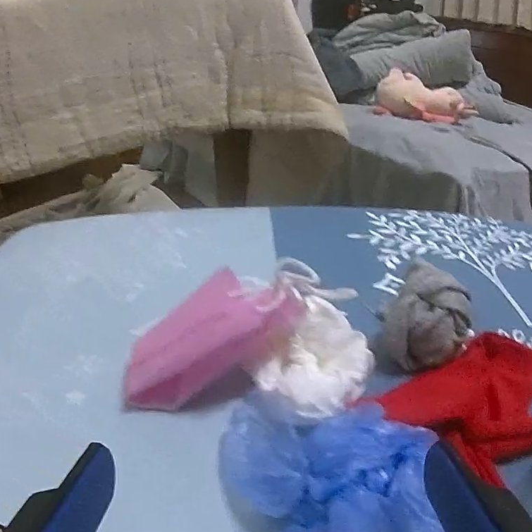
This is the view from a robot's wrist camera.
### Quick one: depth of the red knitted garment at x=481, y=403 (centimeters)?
18.9

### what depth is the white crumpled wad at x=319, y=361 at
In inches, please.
7.7

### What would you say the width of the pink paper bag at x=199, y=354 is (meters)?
0.043

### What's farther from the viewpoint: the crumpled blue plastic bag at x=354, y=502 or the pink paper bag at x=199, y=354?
pink paper bag

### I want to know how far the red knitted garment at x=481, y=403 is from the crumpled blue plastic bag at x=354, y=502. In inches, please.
3.8

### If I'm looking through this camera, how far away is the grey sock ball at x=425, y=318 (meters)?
0.213

